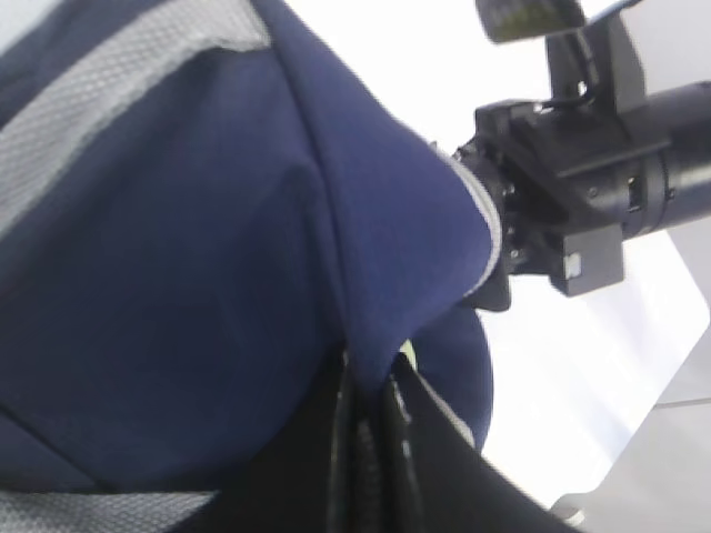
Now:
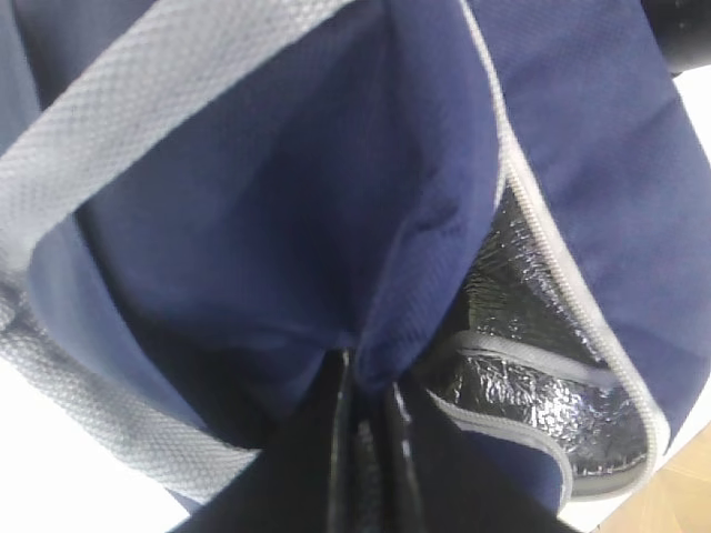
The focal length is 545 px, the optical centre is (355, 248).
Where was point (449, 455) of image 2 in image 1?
on the gripper
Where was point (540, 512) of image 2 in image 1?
on the gripper
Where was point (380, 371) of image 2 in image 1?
on the gripper
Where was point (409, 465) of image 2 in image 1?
on the gripper
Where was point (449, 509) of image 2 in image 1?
on the gripper
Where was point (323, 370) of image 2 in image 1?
on the gripper
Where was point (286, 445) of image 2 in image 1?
on the gripper
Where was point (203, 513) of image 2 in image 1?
on the gripper
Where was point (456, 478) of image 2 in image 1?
on the gripper
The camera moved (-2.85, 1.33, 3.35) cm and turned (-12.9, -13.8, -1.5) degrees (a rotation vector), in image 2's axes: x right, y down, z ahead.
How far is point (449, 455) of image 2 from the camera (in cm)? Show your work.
Match in image 1: it moves with the camera, so can't triangulate
Estimated depth ≈ 7.8 cm
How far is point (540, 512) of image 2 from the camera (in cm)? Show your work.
Match in image 1: it moves with the camera, so can't triangulate
Estimated depth ≈ 6.4 cm
